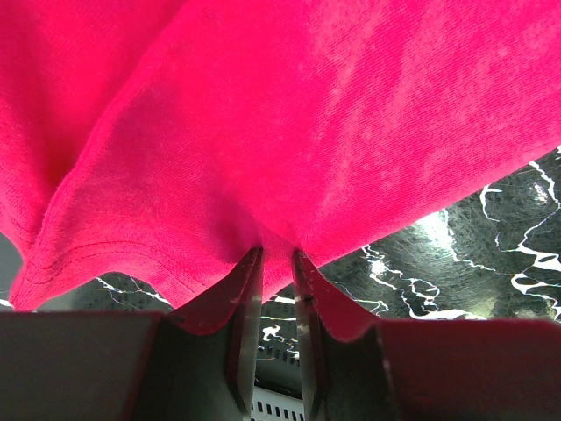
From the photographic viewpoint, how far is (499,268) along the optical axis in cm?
16.3

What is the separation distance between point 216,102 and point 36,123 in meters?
0.052

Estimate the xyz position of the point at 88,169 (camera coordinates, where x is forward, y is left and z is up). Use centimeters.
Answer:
(10.4, 6.0, 1.4)

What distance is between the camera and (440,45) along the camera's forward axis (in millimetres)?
85

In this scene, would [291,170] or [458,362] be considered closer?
[458,362]

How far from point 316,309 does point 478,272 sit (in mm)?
120

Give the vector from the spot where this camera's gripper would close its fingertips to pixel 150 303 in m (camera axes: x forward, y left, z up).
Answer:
(0.034, 0.069, -0.029)

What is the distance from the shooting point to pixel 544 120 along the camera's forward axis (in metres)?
0.098

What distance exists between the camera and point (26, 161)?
10.1cm

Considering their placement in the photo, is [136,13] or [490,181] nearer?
[136,13]

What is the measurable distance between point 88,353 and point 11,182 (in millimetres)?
100

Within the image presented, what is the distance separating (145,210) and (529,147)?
128 mm

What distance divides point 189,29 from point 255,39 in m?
0.016

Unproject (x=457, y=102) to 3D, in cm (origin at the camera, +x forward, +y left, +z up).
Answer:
(9.5, -4.9, 3.1)

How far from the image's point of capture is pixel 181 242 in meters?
0.137

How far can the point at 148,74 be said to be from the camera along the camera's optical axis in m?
0.089

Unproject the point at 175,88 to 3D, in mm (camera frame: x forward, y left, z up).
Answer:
(92, 29, 34)

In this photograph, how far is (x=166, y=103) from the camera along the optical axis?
95 mm

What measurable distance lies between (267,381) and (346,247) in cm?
19.0

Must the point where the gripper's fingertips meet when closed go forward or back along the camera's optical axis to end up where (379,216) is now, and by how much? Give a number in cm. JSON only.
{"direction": "back", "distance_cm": 2.4}

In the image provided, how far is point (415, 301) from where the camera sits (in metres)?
0.186

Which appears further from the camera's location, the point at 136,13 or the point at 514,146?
the point at 514,146

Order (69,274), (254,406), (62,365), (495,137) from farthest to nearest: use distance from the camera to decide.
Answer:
(254,406), (69,274), (495,137), (62,365)

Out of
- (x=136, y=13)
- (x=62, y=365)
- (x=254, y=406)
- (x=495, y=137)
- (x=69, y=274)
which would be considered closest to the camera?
(x=62, y=365)

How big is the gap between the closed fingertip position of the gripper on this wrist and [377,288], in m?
0.061

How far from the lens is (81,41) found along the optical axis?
8.4 centimetres

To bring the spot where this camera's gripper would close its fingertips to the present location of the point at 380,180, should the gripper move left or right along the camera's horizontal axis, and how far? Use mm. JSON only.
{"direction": "right", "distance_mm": 35}
